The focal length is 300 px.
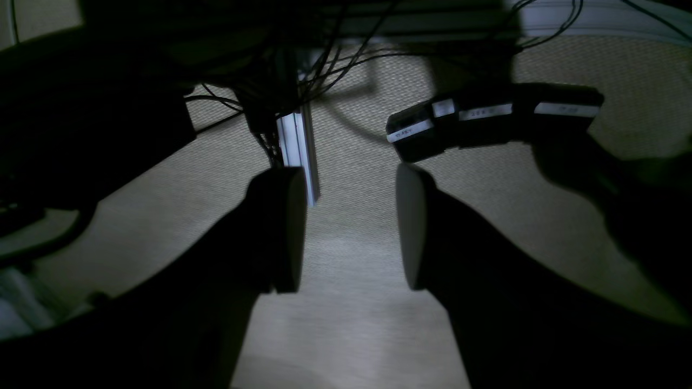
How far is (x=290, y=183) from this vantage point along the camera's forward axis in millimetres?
90

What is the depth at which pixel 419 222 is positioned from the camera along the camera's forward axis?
0.287ft

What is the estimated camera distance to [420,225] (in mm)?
85

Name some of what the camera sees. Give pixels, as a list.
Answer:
- black box (486, 116)
- pale metal rail (300, 151)

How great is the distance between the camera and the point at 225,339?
0.072m
